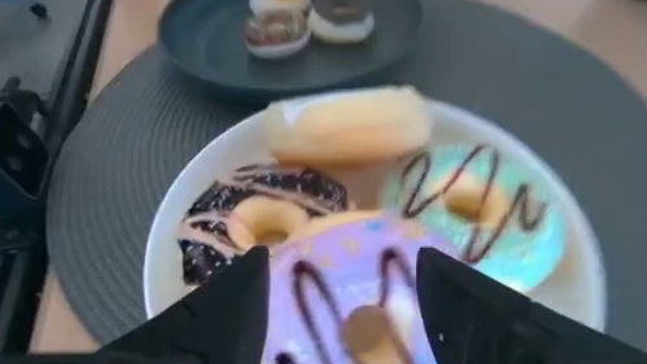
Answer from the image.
viewer distance to the spot at pixel column 200, row 16 = 34.5 centimetres
viewer distance to the green-iced donut seen at column 476, row 205 = 19.7 centimetres
viewer distance to the spot at pixel column 611, row 296 = 19.3 centimetres
viewer distance to the spot at pixel column 590, row 322 = 16.0 centimetres
viewer distance to the spot at pixel column 181, row 63 = 27.8 centimetres
viewer distance to the spot at pixel column 295, row 16 = 32.1 centimetres
